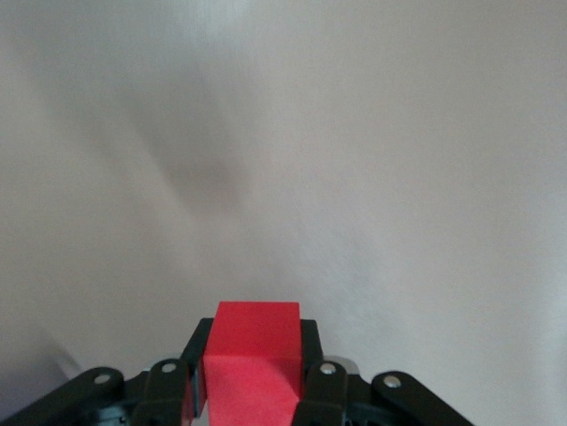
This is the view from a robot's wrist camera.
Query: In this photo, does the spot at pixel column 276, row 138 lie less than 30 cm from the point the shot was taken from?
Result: yes
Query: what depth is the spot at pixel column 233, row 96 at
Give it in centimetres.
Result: 23 cm
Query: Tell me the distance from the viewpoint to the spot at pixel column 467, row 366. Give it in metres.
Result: 0.30 m
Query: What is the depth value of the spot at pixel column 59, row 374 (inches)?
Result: 11 in
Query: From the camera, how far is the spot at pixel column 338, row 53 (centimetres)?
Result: 22 cm
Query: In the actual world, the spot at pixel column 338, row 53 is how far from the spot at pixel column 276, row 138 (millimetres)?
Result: 64 mm
